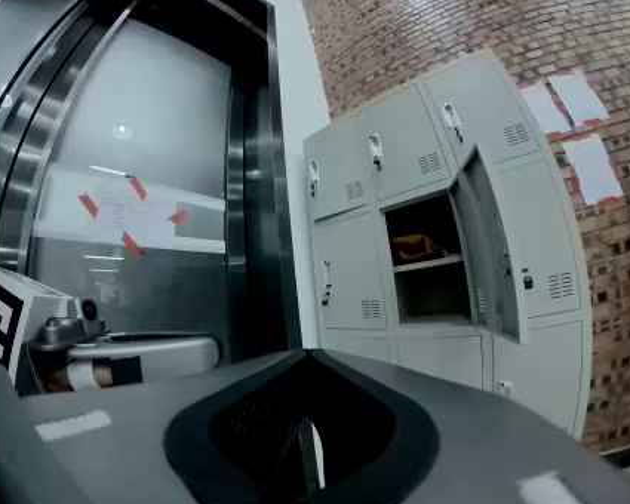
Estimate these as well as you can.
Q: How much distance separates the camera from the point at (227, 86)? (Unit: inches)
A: 42
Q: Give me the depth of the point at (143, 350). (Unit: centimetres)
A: 11
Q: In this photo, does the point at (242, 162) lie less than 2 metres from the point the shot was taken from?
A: Yes.
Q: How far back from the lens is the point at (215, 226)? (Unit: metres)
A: 0.89
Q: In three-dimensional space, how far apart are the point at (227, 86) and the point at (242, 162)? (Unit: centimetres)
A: 53
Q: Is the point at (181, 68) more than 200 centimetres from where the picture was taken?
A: No.
